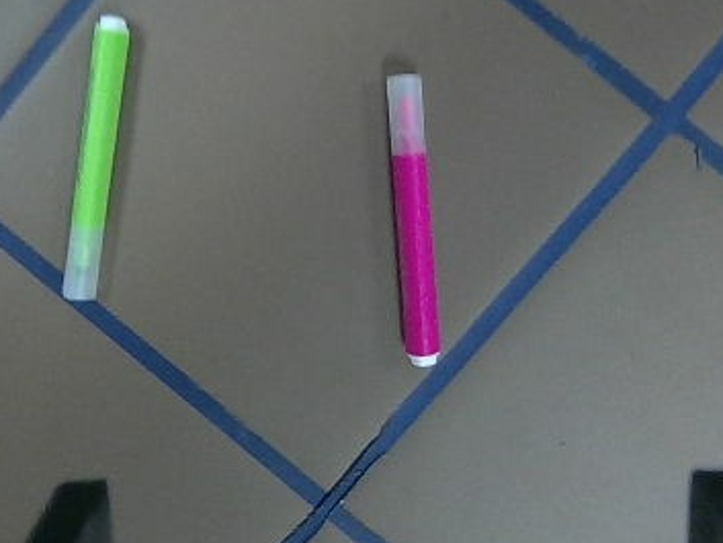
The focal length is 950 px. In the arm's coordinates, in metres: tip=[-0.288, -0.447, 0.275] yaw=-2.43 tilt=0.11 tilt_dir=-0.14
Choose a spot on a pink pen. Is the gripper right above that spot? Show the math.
Pink pen: at (412, 207)
Where the gripper would land: (398, 267)
Offset right in the image ≈ 0.006 m
Offset up in the image ≈ 0.027 m
Image right, in the arm's axes = (cos(yaw), sin(yaw)) = (cos(-2.43), sin(-2.43)) = (-0.757, -0.653)
Image up, in the arm's axes = (-sin(yaw), cos(yaw)) = (0.653, -0.757)
Move = offset right * image right + offset up * image up = 0.006 * (-0.757, -0.653) + 0.027 * (0.653, -0.757) = (0.013, -0.024) m
New position = tip + move = (-0.288, -0.447) + (0.013, -0.024) = (-0.275, -0.471) m
Distance to move = sqrt(0.013^2 + (-0.024)^2) = 0.027 m
Lined up (within 0.02 m)? 0.027 >= 0.02, so no
